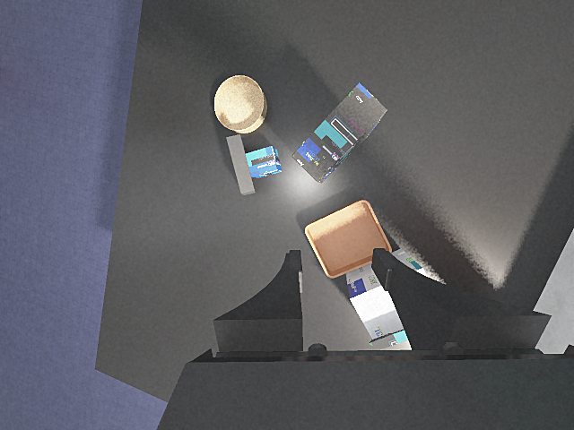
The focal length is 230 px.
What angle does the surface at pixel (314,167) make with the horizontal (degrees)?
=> roughly 0 deg
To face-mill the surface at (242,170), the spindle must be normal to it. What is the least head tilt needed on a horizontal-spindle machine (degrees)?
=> roughly 72 deg
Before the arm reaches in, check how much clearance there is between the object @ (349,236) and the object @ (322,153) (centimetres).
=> roughly 5.9 centimeters
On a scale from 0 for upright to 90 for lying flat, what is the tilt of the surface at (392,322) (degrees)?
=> roughly 90 deg
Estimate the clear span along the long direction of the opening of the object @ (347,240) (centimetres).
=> roughly 11.9 centimeters
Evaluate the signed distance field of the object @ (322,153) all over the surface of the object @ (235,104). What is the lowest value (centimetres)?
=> roughly 11.8 centimeters
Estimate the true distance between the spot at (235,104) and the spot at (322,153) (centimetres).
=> roughly 26.2 centimeters
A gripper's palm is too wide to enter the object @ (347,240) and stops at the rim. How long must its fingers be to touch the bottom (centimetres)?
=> roughly 2.6 centimeters
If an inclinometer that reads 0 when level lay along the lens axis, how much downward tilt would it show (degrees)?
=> roughly 77 deg
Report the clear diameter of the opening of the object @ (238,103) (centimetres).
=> roughly 9.5 centimeters
